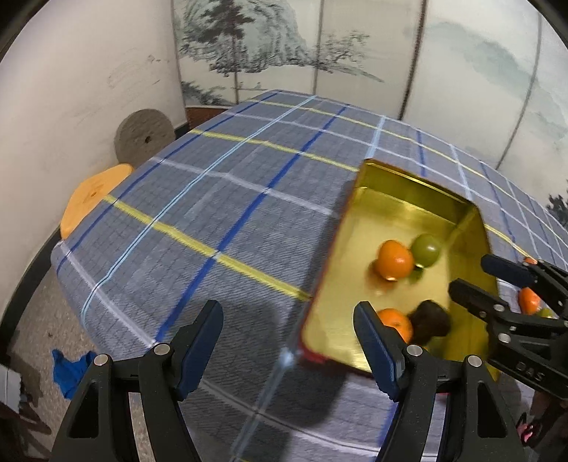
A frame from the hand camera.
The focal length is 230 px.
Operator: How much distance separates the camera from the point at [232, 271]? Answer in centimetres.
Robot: 20.8 centimetres
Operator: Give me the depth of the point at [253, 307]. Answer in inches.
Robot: 7.3 inches
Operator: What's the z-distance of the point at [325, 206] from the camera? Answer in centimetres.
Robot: 26.8 centimetres
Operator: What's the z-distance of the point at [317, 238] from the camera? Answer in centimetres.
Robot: 23.6 centimetres
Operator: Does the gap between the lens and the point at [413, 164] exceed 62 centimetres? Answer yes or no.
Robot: No
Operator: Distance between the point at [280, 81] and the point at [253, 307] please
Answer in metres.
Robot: 1.237 metres
